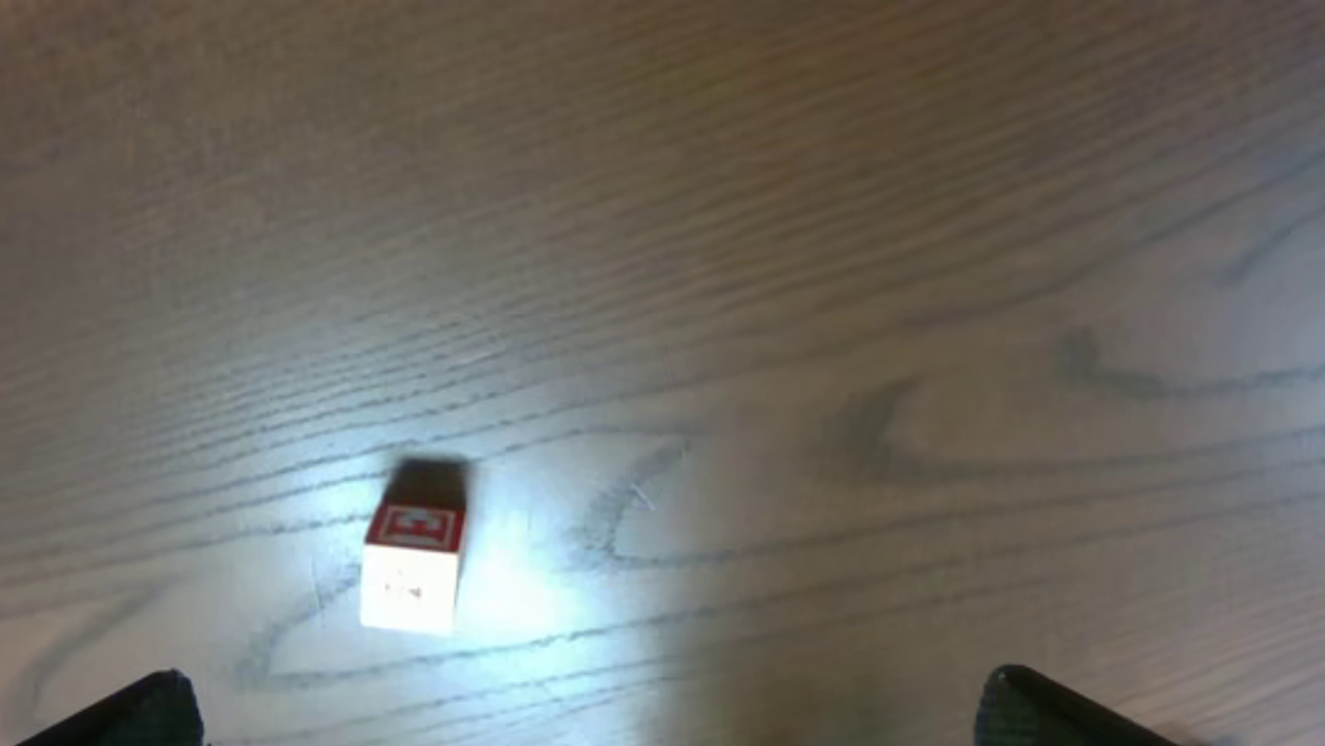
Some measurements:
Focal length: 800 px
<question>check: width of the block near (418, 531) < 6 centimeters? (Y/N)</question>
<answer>Y</answer>
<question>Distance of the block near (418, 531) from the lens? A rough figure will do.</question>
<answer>10 inches</answer>
